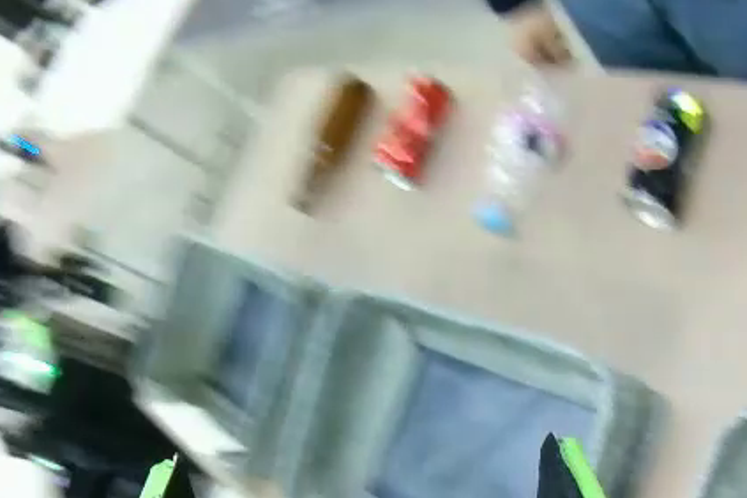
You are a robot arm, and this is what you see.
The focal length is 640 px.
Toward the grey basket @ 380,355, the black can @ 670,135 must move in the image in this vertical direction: down.
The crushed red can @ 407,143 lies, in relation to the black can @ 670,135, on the left side of it in the image.
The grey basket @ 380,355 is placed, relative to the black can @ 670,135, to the left in this shot.
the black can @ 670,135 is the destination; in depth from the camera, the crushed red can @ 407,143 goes closer
